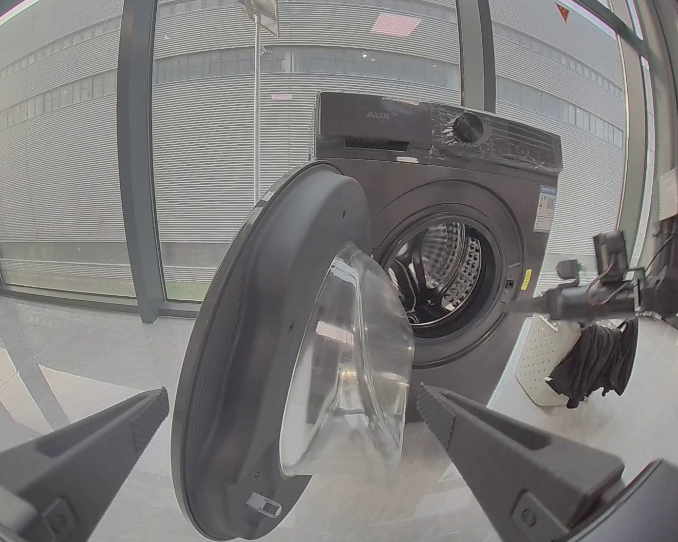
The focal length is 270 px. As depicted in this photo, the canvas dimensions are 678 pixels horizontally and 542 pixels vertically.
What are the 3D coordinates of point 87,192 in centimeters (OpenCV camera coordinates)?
(-121.2, -38.3, 90.9)

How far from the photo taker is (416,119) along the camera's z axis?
0.446m

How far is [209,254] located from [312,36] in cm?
106.7

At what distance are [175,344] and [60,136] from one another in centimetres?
121.9

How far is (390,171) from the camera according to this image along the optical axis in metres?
0.476

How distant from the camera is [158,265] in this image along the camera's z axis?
1094 millimetres

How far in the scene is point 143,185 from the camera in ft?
2.969

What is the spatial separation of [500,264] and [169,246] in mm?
1276

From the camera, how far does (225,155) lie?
39.08 inches

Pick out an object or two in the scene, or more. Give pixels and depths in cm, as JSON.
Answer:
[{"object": "door", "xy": [246, 357], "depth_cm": 14.6}]

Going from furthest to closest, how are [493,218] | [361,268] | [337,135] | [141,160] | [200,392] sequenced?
[141,160] → [493,218] → [337,135] → [361,268] → [200,392]

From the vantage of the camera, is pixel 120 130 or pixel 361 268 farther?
pixel 120 130

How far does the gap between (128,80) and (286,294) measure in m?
1.193

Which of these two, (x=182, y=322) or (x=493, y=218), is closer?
(x=493, y=218)

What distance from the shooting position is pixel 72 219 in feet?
3.068

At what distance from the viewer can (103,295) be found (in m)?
1.110

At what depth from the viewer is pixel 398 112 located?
0.439 m

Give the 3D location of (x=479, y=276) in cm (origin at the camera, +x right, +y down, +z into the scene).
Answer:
(35.7, 1.7, 65.6)
